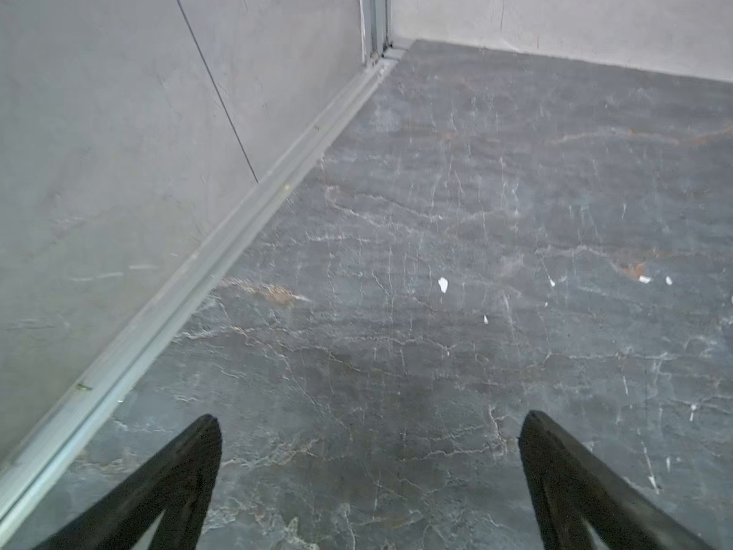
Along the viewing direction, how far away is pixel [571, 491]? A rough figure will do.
From the viewpoint of this photo, pixel [571, 491] is 7 cm away.

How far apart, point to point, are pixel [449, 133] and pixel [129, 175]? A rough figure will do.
Taking depth into account, pixel [449, 133] and pixel [129, 175] are 27 cm apart.

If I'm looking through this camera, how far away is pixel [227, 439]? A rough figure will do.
Along the camera's viewing axis, pixel [227, 439] is 17 cm out.

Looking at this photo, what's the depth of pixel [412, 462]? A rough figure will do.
Pixel [412, 462] appears at a camera distance of 16 cm.

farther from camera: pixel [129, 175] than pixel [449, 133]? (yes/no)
No.

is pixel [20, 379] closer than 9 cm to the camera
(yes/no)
No.

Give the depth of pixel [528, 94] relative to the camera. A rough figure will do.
From the lens, pixel [528, 94] is about 31 cm away.

